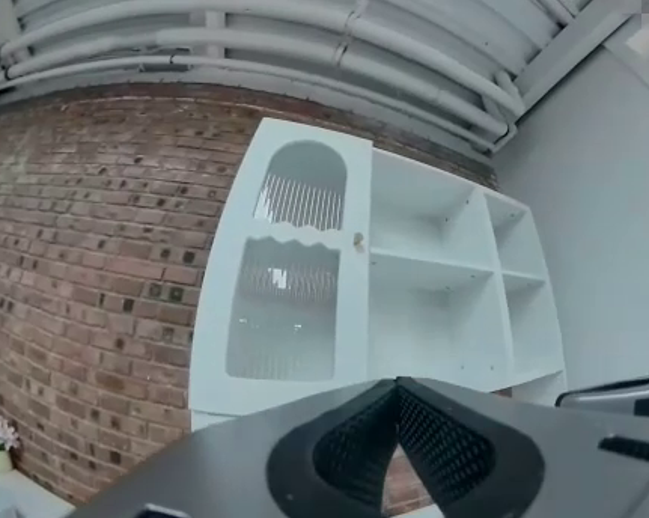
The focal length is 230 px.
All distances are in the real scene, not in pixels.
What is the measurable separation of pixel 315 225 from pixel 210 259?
0.207 m

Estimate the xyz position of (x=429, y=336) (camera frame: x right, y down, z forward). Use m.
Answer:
(0.331, 0.257, 0.658)

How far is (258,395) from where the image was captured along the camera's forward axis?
1.118ft

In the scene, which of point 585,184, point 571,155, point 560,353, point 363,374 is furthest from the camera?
point 571,155

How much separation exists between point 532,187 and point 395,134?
2.738 feet

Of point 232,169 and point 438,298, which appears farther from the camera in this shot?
point 232,169

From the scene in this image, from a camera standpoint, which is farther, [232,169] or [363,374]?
[232,169]

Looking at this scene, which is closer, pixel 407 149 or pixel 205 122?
pixel 205 122

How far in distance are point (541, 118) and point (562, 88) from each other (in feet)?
0.748

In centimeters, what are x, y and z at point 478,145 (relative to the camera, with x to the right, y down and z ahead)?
(98.3, -78.7, 119.3)

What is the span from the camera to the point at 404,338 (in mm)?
646

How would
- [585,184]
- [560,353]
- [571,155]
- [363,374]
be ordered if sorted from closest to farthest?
[363,374]
[560,353]
[585,184]
[571,155]

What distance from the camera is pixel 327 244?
1.464ft

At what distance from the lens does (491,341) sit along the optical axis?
1.580ft

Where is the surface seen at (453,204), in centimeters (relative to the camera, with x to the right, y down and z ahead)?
(46.0, -20.6, 72.0)

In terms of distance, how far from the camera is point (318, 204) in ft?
1.599

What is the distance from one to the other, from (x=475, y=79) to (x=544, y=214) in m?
0.768

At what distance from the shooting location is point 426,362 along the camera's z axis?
62.6 cm

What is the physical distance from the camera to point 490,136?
100.4 cm

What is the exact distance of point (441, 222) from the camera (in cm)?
79.9

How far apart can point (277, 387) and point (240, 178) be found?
1.329ft

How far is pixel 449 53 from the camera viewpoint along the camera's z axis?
3.031ft

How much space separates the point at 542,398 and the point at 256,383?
2.912ft
